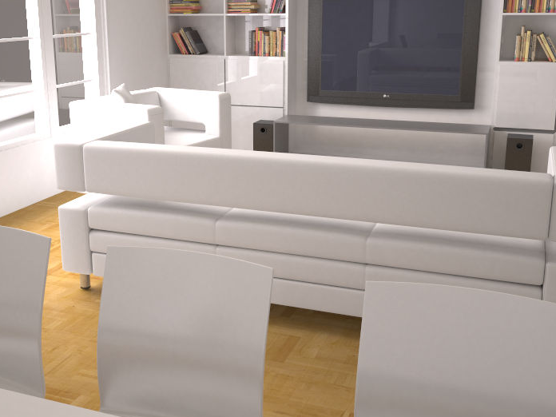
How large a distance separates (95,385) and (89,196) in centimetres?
129

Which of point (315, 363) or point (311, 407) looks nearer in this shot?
point (311, 407)

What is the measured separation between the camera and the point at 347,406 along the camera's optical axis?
9.41ft

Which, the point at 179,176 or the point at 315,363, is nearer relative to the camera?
the point at 315,363

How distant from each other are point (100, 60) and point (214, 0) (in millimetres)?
1734

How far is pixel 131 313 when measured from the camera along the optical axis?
1876 mm

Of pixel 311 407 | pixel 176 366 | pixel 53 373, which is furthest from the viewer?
pixel 53 373

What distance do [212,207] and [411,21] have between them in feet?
12.9

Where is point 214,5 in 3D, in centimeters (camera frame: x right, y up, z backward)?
(-68, 218, -748)

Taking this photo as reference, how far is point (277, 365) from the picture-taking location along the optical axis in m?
3.17

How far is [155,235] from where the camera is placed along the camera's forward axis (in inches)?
142

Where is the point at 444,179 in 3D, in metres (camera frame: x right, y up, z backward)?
(0.71, 0.13, -3.05)

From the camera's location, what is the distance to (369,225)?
3.41 meters

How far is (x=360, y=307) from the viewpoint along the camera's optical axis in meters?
3.35

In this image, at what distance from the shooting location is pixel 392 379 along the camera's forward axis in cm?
166

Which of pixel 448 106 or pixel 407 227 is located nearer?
pixel 407 227

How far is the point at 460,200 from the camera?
3.06 metres

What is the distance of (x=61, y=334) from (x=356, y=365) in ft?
4.67

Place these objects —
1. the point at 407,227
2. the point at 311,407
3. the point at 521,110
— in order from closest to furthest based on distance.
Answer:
1. the point at 311,407
2. the point at 407,227
3. the point at 521,110

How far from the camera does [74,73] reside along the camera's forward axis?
6021 mm

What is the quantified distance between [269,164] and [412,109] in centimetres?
412

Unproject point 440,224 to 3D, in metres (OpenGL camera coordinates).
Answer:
(0.70, -0.07, -3.11)

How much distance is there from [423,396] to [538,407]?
0.24 metres
